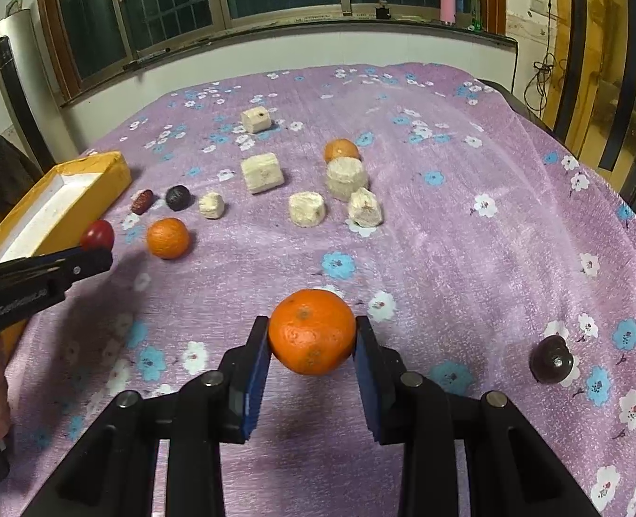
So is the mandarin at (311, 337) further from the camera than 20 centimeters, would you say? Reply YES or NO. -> NO.
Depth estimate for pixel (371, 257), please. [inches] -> I'd estimate 7.4 inches.
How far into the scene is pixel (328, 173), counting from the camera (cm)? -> 22.0 centimeters, roughly.
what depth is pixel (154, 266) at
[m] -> It's about 0.201 meters away.
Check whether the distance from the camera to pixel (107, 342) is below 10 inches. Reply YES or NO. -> YES.
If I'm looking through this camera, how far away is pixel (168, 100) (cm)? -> The camera is 54.1 centimeters from pixel (168, 100).
